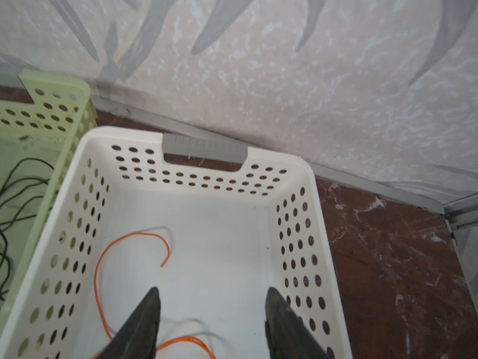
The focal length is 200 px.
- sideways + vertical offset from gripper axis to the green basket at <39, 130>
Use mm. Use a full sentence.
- In the wrist camera view, aligning the jaws with the green basket at <39, 130> takes a move of 203 millimeters to the left and 32 millimeters up.
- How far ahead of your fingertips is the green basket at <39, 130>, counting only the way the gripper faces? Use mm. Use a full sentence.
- In the pointing direction, the distance still to close between the jaws and the green basket at <39, 130> is 171 millimeters.
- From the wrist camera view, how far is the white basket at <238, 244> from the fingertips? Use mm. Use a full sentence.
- Measured from the fingertips, the white basket at <238, 244> is 141 millimeters away.
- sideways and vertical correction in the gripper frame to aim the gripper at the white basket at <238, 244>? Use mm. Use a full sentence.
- Aligning the claw with the white basket at <238, 244> in the gripper frame takes 30 millimeters to the right and 77 millimeters down.
